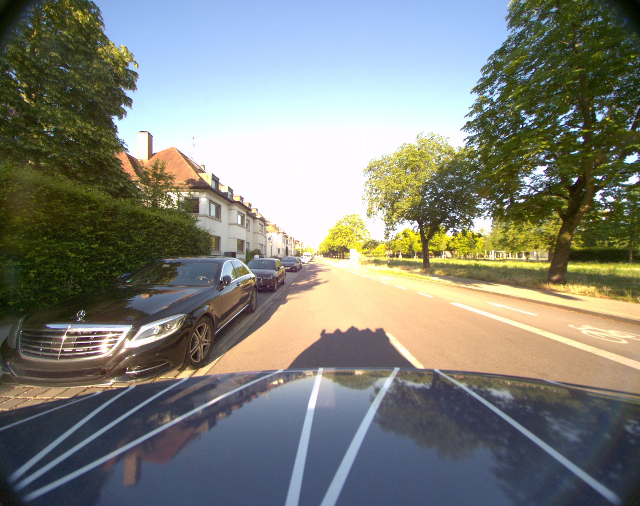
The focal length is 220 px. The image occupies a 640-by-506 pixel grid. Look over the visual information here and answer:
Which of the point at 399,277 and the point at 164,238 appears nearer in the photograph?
the point at 164,238

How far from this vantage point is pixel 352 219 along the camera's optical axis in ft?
181

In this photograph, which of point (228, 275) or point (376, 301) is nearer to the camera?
point (228, 275)

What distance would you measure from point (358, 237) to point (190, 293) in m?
53.7

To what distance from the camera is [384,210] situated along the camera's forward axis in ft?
58.9

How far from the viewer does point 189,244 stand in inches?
410

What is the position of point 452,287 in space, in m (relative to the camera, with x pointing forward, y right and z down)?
(10.09, 5.91, 1.42)

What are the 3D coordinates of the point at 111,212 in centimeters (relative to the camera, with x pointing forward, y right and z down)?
(638, -596, -122)

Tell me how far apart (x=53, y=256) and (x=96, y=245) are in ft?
3.58

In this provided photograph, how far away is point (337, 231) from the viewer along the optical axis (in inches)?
2236

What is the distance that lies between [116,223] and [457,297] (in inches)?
440

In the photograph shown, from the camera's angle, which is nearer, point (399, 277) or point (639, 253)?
point (399, 277)

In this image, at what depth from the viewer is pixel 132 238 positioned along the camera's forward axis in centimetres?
711

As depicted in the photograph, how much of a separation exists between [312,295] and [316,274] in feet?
34.1

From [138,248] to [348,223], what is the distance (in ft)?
177

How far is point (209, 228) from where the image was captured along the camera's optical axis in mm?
19013

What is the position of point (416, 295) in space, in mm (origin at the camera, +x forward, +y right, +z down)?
(8694, 3685, 1556)

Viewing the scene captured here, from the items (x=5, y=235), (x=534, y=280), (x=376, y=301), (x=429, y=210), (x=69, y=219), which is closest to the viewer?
(x=5, y=235)

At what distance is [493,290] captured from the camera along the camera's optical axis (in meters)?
8.90

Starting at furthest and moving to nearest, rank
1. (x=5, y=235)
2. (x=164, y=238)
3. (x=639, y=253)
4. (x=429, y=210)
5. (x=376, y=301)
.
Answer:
(x=639, y=253)
(x=429, y=210)
(x=164, y=238)
(x=376, y=301)
(x=5, y=235)

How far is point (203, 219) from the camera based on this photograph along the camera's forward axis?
18400 millimetres

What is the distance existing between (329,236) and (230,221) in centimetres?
5770

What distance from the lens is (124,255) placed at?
22.4 feet
